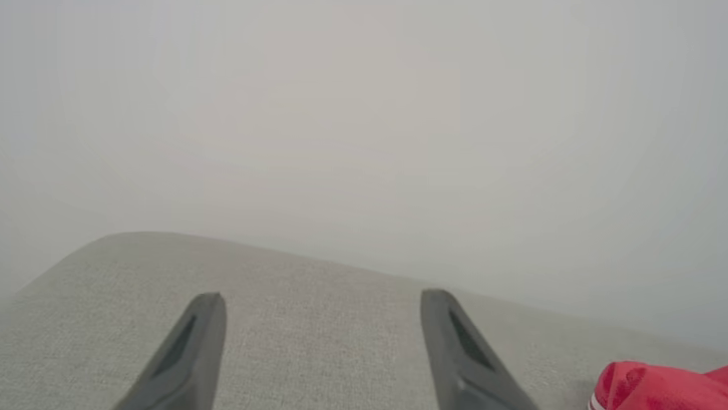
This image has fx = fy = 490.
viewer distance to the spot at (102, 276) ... 43.5 cm.
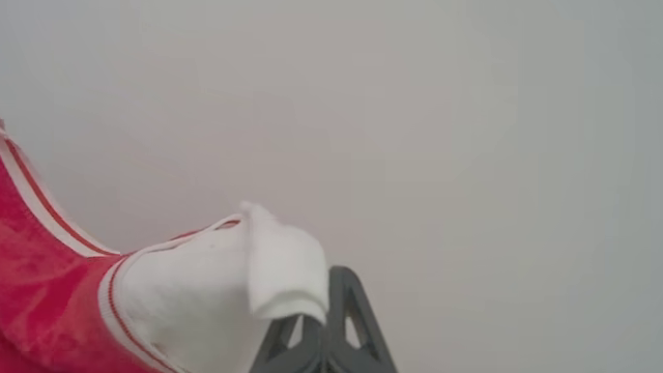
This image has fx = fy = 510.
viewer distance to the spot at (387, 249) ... 30.2 cm.
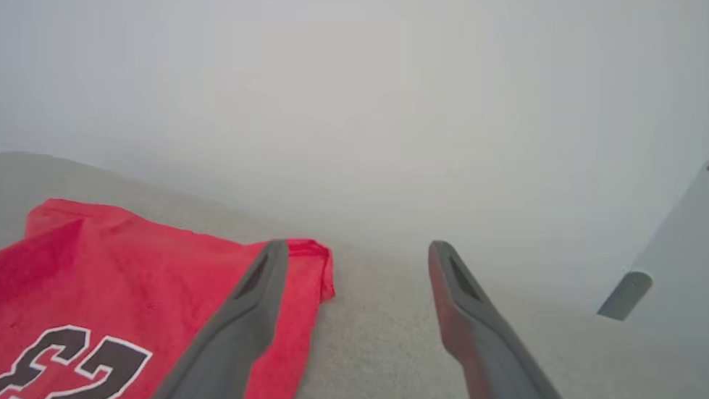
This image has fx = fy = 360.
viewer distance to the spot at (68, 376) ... 23.8 cm.
